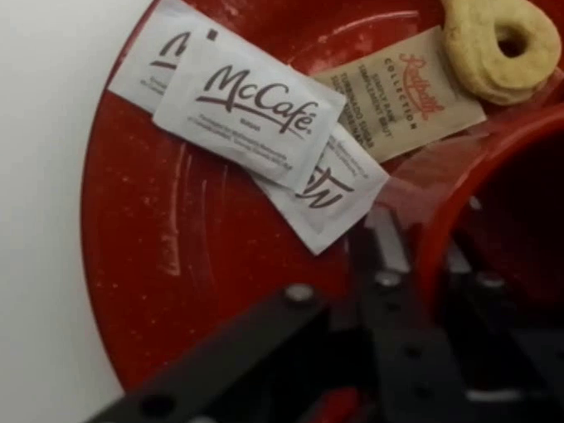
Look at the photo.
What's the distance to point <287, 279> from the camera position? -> 25.0cm
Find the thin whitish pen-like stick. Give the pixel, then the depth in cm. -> I don't see the thin whitish pen-like stick anywhere in the frame.
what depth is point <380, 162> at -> 25.1cm
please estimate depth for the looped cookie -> 23.2cm
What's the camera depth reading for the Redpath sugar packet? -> 24.6cm
